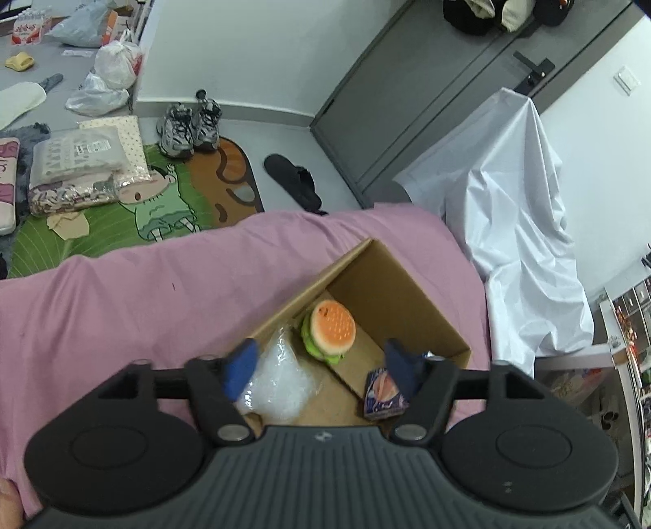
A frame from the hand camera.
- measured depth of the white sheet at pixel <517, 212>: 62.9 centimeters
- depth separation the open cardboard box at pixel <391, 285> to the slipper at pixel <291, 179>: 79.3 centimeters
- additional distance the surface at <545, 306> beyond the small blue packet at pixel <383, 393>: 30.4 centimeters
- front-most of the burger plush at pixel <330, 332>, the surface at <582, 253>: the burger plush at pixel <330, 332>
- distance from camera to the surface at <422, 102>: 102.4 centimeters
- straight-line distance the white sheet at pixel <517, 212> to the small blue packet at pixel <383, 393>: 62.2 centimeters
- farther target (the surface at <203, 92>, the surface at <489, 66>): the surface at <203, 92>
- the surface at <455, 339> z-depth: 27.1 centimeters
